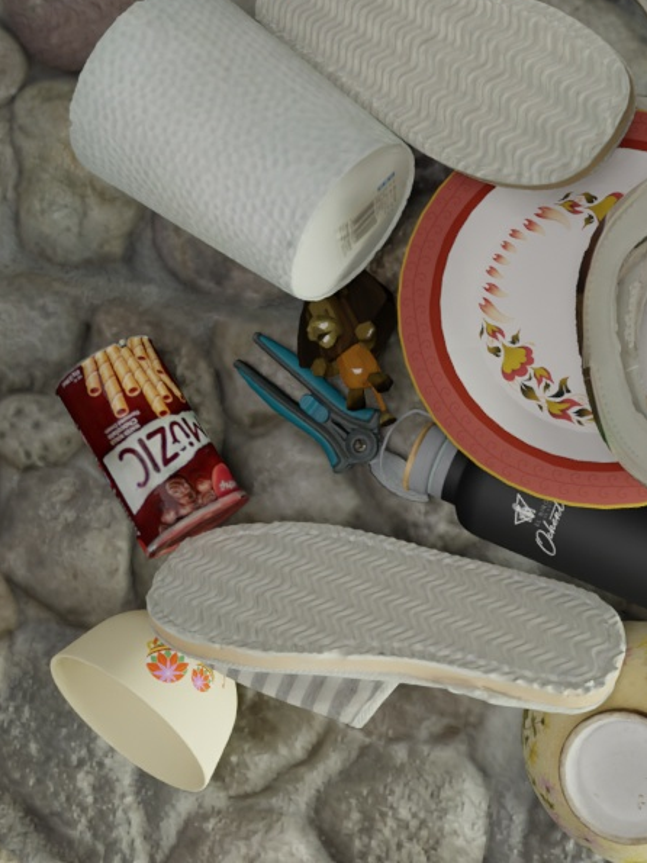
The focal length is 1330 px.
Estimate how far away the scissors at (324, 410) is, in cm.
81.5
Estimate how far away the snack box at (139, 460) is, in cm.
82.2
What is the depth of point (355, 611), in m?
0.730
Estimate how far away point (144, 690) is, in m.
0.772
